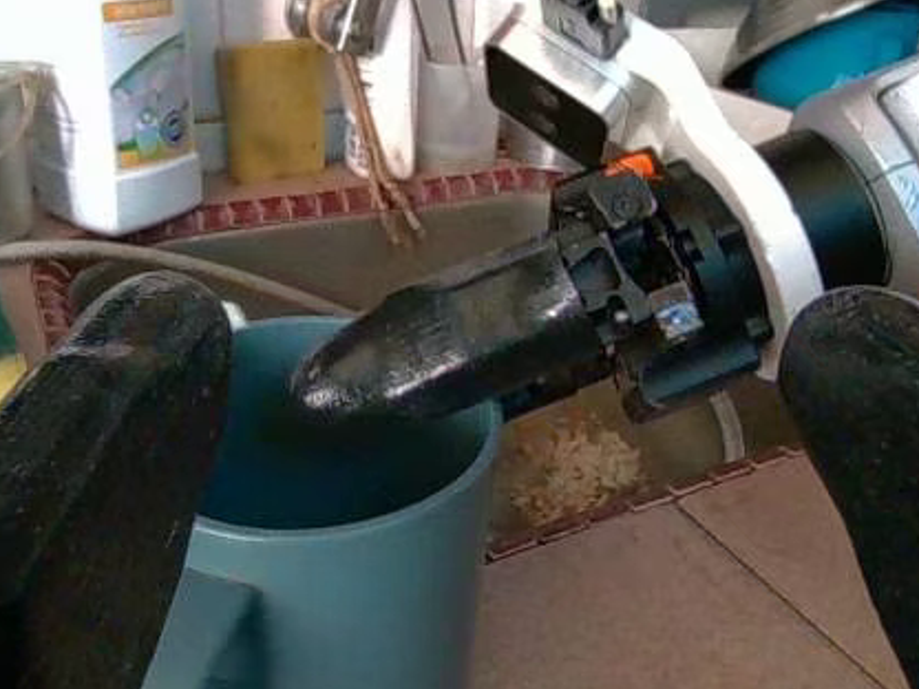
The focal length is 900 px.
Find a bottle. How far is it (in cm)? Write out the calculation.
Pixel: (113, 160)
Opposite edges: (49, 14), (184, 14)
Size in the image = 184 − 49 = 135 px
True size ≈ 6.9 cm
Distance = focal length × true size ÷ size in the image = 900 × 6.9 ÷ 135 = 46.0 cm
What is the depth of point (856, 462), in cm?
8.6
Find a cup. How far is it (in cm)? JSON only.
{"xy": [310, 672], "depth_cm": 17.4}
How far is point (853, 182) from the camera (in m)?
0.211
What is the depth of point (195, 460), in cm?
8.9
